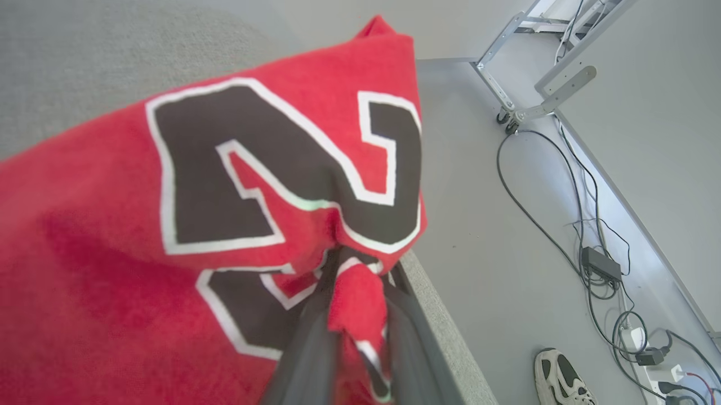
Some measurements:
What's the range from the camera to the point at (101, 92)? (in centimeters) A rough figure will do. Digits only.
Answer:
16
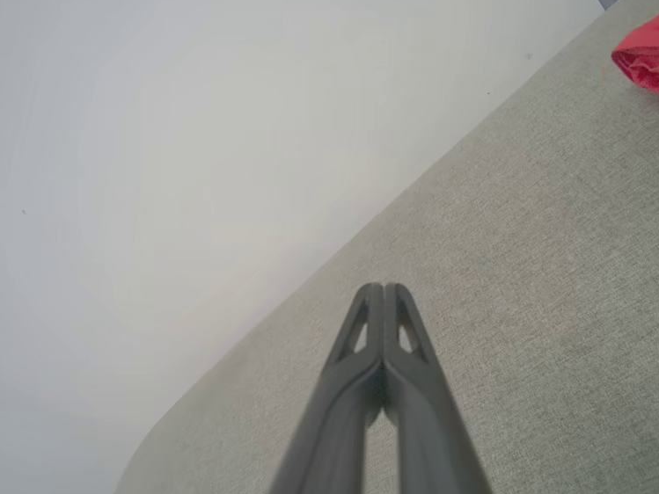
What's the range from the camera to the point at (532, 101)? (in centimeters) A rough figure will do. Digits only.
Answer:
32
